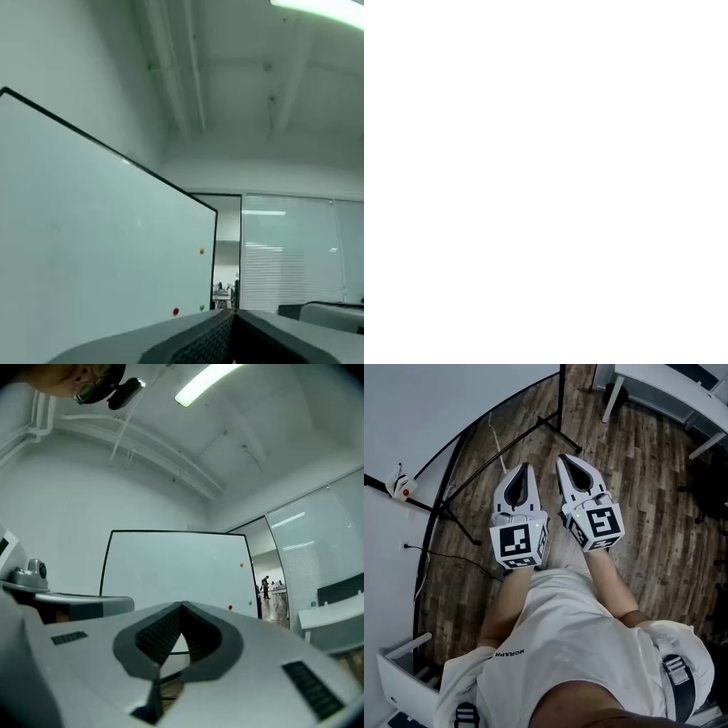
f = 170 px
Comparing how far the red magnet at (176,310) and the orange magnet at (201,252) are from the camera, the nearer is the red magnet.
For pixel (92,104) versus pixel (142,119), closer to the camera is pixel (92,104).
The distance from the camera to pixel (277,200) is 6.4 ft.
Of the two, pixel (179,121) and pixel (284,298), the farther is pixel (179,121).
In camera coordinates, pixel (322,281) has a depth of 4.3 ft.
